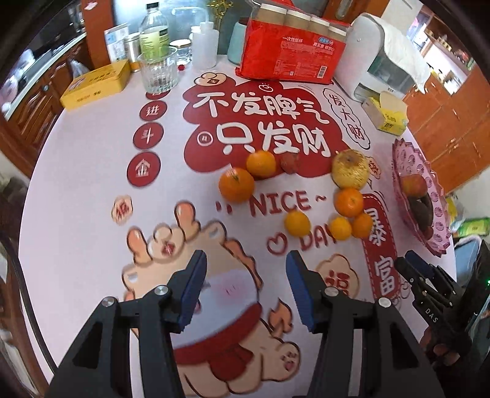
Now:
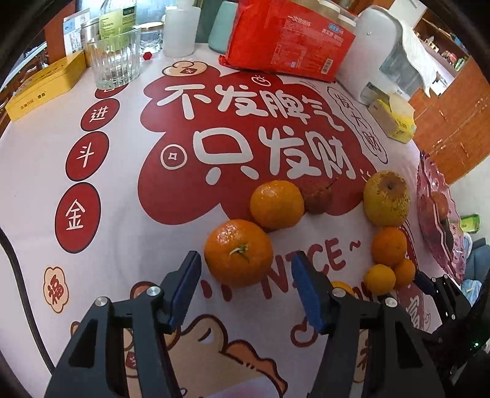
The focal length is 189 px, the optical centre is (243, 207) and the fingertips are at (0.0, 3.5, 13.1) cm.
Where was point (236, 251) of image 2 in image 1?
[233, 178]
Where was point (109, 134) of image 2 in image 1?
[162, 124]
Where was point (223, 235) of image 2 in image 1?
[228, 173]
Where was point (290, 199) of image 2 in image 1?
[268, 162]
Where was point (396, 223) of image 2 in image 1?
[353, 185]
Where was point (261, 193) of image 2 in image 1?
[252, 158]
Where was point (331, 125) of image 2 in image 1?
[317, 119]
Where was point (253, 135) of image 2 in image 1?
[254, 127]
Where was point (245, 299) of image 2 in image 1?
[239, 214]
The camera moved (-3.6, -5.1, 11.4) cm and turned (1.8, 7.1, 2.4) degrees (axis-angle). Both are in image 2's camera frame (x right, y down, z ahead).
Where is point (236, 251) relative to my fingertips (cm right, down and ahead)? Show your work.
Match in image 1: (233, 178)
Lens distortion: small
Corrected for the turn = (233, 178) rotated by (-1.8, -7.1, -2.4) degrees = (208, 185)
Disparity in y = 185 − 251 = -66 px
Pixels from centre = 185 − 207 = -22 px
Depth = (focal length × move down − pixels from centre × move ahead) ÷ disparity = (189 × (-5.1) − (-22) × 11.4) ÷ (-66) = (-963.9 − (-250.8)) ÷ (-66) = -713.1 ÷ (-66) = 10.8 cm
Right of the camera = (x − centre x) × depth ÷ focal length = (236 − 243) × 10.8 ÷ 189 = -0.4 cm
Down from the camera = (y − centre y) × depth ÷ focal length = (251 − 207) × 10.8 ÷ 189 = 2.5 cm
From the fingertips = (right, down, depth) − fingertips = (-0.4, 2.5, 10.8) − (0.0, 3.5, 13.1) = (-0.4, -1.0, -2.3) cm
Between the fingers? maybe
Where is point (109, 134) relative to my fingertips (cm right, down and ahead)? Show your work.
Match in image 1: (162, 124)
Lens distortion: too large to triangulate
Depth by eye ≈ 15.2 cm
Right of the camera ≈ -14.3 cm
Down from the camera ≈ -7.8 cm
From the fingertips = (right, down, depth) − fingertips = (-14.3, -7.8, 15.2) − (0.0, 3.5, 13.1) = (-14.3, -11.3, 2.1) cm
Between the fingers? no
